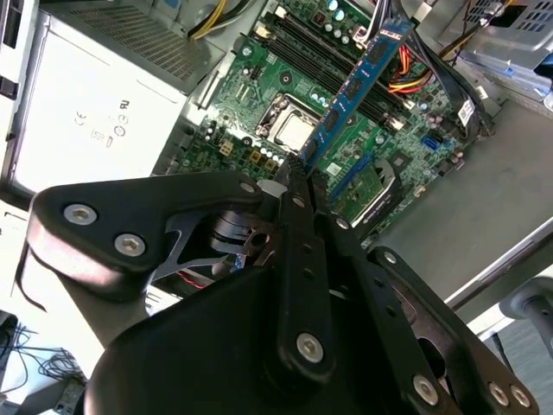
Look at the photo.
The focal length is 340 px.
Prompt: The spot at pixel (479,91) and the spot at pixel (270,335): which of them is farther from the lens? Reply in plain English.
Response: As for the spot at pixel (479,91) and the spot at pixel (270,335), the farther away is the spot at pixel (479,91).

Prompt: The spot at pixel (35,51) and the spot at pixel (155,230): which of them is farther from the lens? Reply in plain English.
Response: As for the spot at pixel (35,51) and the spot at pixel (155,230), the farther away is the spot at pixel (35,51).

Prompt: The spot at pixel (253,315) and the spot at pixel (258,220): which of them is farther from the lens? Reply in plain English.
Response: As for the spot at pixel (253,315) and the spot at pixel (258,220), the farther away is the spot at pixel (258,220).

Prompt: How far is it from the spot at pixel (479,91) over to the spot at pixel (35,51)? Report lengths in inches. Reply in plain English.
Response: The distance separating the spot at pixel (479,91) and the spot at pixel (35,51) is roughly 11.7in.

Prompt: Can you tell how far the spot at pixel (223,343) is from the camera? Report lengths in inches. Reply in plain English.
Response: The camera depth at the spot at pixel (223,343) is 2.5in.

